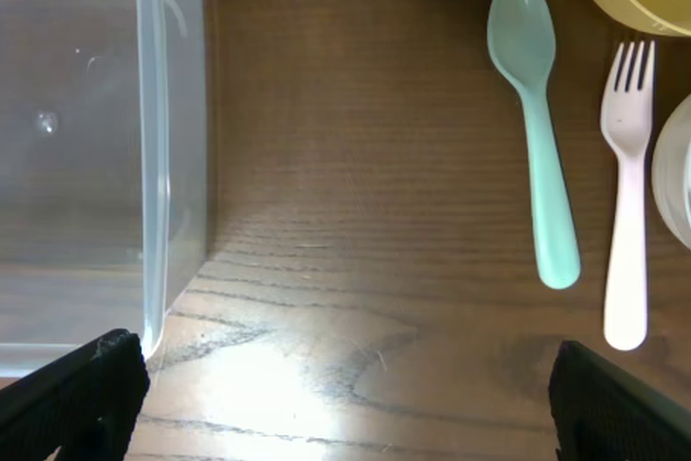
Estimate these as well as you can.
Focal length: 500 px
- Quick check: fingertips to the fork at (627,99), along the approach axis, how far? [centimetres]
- ~17.6 centimetres
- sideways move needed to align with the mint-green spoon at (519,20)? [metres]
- Right 0.087 metres
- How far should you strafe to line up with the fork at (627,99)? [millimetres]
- Right 144 millimetres
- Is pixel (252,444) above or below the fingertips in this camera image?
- Below
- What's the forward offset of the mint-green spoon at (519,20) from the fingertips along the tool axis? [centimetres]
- ~18.6 centimetres
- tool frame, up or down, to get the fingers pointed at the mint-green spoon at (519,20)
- Up
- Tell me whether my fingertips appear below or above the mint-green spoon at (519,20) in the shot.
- Below
